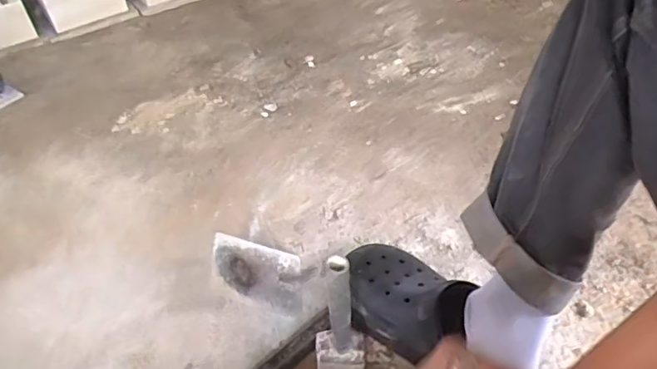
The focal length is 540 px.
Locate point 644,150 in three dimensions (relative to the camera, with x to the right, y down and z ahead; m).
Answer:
(0.244, -0.027, 0.417)

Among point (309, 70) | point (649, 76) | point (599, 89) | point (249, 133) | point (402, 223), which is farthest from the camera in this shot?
point (309, 70)

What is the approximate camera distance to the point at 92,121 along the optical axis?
110.5cm

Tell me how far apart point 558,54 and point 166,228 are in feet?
2.035

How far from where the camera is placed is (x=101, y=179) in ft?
3.093

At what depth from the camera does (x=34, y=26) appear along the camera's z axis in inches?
53.95

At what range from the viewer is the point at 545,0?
1473 mm

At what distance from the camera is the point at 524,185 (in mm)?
552

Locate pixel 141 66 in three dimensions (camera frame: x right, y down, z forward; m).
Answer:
(-0.440, -0.279, 1.276)

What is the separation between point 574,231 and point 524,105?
5.39 inches

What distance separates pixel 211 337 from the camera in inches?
28.13

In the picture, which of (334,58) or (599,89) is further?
(334,58)

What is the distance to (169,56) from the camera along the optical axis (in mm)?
1311

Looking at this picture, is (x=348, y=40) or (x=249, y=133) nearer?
(x=249, y=133)

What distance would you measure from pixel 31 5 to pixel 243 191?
3.432 feet

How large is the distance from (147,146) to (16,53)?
2.001 feet

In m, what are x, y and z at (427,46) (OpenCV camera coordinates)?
(0.242, -0.338, 1.328)

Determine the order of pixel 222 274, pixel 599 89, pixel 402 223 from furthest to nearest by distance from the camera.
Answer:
pixel 402 223 > pixel 222 274 > pixel 599 89

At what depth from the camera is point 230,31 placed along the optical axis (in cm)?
142.6

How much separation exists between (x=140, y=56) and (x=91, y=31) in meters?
0.180

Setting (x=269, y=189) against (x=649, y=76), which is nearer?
(x=649, y=76)

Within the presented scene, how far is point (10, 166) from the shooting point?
100.4cm

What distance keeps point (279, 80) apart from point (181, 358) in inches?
27.33
